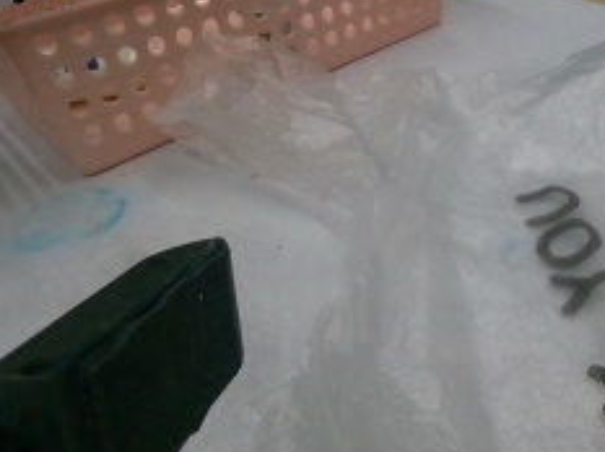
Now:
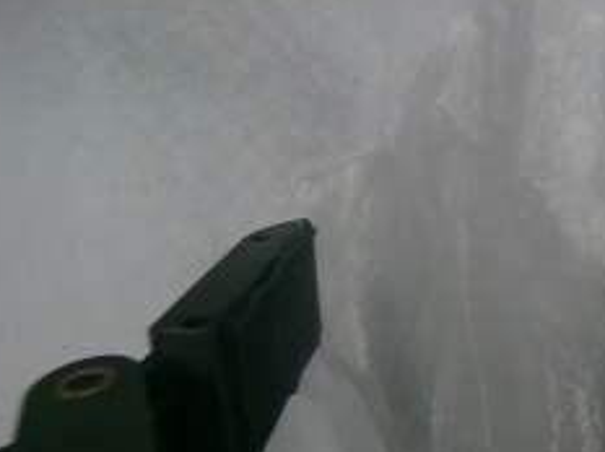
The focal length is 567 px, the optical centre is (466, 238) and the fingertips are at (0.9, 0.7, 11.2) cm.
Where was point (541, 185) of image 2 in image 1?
[394, 373]
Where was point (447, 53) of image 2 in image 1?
[330, 308]
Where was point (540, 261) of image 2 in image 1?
[397, 416]
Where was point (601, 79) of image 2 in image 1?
[427, 307]
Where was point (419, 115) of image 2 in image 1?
[317, 348]
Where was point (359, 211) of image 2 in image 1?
[289, 418]
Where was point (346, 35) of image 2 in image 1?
[269, 308]
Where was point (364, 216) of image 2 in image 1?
[292, 420]
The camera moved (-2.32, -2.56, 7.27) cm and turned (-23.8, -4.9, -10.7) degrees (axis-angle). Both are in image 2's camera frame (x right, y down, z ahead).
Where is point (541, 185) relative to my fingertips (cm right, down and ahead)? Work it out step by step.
Same point in image 1: (394, 373)
Lens distortion: small
Without the rotation = (394, 373) rotated by (23.8, 4.9, 10.7) degrees = (442, 124)
Shift in x = 442 - 541 = -99 px
Pixels from centre = 442 - 466 = -24 px
Depth = (focal length · move right - pixels from centre · move ahead) / shift = (567 · (-2.32) - (-24) · 7.27) / (-99) = (-1315.44 - (-174.48)) / (-99) = -1140.96 / (-99) = 11.5 cm
Right of the camera = (x - centre x) · depth / focal length = (541 - 466) · 11.5 / 567 = 1.5 cm
Down from the camera = (y - centre y) · depth / focal length = (185 - 238) · 11.5 / 567 = -1.1 cm
Offset = (right, down, depth) - fingertips = (1.5, -1.1, 11.5) - (0.9, 0.7, 11.2) = (0.6, -1.8, 0.3) cm
Between the fingers? maybe
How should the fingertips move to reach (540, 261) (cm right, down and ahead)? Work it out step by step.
Same point in image 1: (397, 416)
Lens distortion: small
Without the rotation = (397, 416) rotated by (23.8, 4.9, 10.7) degrees = (439, 165)
Shift in x = 439 - 540 = -101 px
Pixels from centre = 439 - 466 = -27 px
Depth = (focal length · move right - pixels from centre · move ahead) / shift = (567 · (-2.32) - (-27) · 7.27) / (-101) = (-1315.44 - (-196.29)) / (-101) = -1119.15 / (-101) = 11.1 cm
Right of the camera = (x - centre x) · depth / focal length = (540 - 466) · 11.1 / 567 = 1.4 cm
Down from the camera = (y - centre y) · depth / focal length = (261 - 238) · 11.1 / 567 = 0.5 cm
Offset = (right, down, depth) - fingertips = (1.4, 0.5, 11.1) - (0.9, 0.7, 11.2) = (0.5, -0.2, -0.1) cm
Between the fingers? yes
